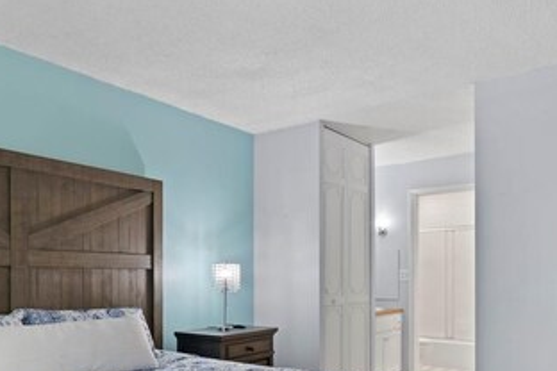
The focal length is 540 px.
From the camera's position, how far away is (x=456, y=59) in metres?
3.57

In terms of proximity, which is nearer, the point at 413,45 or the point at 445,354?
the point at 413,45

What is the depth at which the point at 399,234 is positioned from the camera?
256 inches

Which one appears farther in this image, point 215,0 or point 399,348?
point 399,348

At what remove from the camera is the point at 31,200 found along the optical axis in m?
3.06

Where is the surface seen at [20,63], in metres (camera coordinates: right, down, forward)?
(-1.53, -0.71, 3.21)

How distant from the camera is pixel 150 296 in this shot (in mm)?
3708

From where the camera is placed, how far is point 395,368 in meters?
6.10

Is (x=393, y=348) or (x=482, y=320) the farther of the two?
(x=393, y=348)

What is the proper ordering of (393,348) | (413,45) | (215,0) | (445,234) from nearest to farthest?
(215,0) → (413,45) → (393,348) → (445,234)

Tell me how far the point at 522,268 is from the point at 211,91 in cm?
243

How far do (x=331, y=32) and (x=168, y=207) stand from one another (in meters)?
1.77

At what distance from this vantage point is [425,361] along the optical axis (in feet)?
23.4

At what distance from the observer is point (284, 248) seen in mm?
4769

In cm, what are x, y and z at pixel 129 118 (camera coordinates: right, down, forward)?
(-107, -46, 388)

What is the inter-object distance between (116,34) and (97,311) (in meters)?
1.56

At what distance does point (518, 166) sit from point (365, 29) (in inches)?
59.5

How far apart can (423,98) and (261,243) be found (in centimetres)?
180

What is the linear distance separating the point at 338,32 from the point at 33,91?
5.97ft

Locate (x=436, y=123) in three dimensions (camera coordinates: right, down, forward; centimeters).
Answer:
(133, -50, 489)

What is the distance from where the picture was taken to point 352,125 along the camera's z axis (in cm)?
491

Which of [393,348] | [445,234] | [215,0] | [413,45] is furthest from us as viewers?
[445,234]

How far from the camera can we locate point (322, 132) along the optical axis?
480cm
